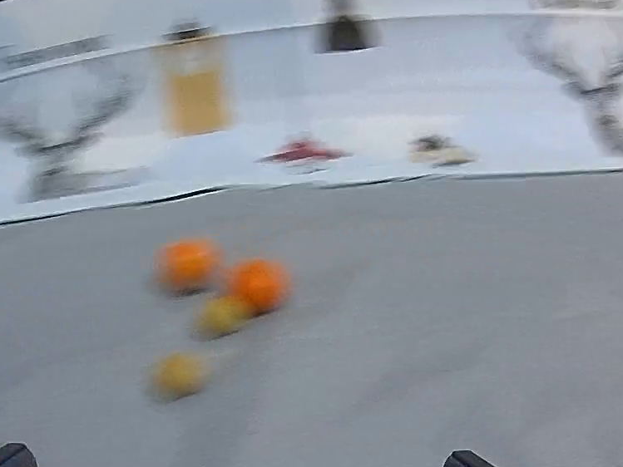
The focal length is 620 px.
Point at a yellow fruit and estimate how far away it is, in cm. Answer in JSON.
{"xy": [179, 375], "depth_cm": 35.3}
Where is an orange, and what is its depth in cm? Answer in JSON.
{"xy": [257, 281], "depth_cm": 40.3}
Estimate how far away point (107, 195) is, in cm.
55.6
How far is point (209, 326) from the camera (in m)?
0.398
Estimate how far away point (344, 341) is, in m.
0.381
